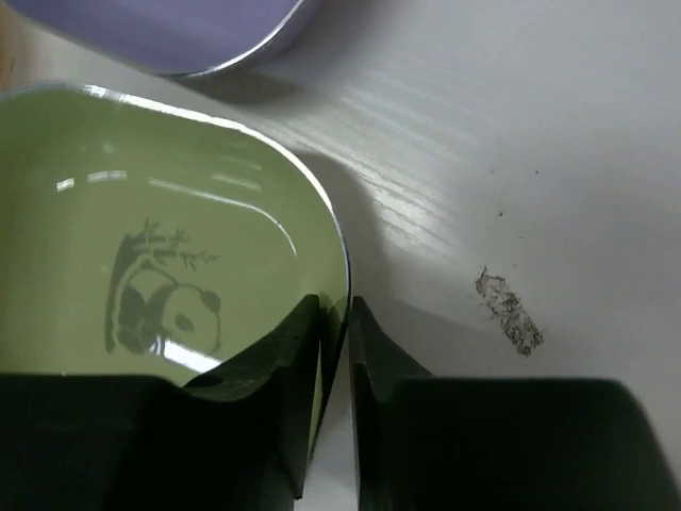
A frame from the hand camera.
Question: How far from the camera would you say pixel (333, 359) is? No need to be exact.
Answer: 0.14 m

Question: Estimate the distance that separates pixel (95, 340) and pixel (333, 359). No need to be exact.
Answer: 0.10 m

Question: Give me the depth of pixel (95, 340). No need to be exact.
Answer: 0.17 m

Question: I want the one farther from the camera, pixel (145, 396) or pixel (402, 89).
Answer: Pixel (402, 89)

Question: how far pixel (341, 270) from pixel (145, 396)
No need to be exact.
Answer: 0.11 m

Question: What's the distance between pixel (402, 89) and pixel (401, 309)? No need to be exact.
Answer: 0.08 m

